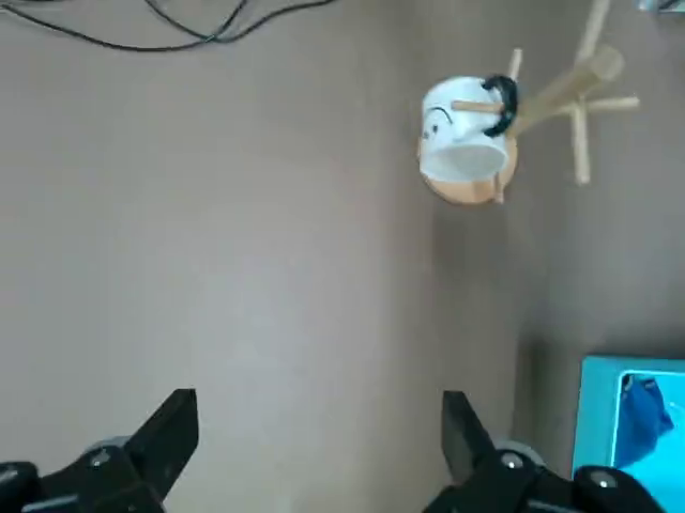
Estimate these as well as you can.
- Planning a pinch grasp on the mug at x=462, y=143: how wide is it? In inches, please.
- 3.6 inches
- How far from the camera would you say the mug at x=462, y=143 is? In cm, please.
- 43.7 centimetres
